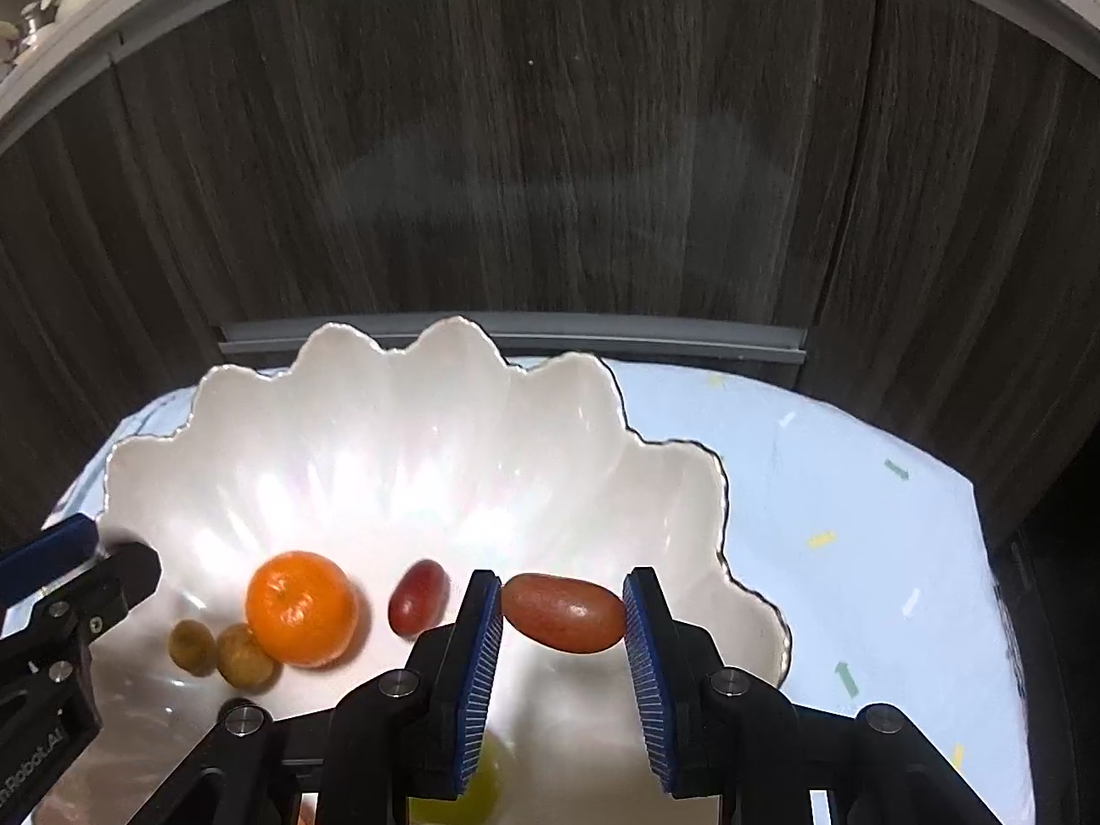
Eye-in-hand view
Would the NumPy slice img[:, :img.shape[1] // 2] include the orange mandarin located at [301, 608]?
yes

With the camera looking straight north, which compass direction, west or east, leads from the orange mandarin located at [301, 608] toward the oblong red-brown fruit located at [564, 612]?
east

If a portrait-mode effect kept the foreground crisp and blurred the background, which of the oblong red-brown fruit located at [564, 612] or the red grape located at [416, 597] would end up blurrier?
the red grape

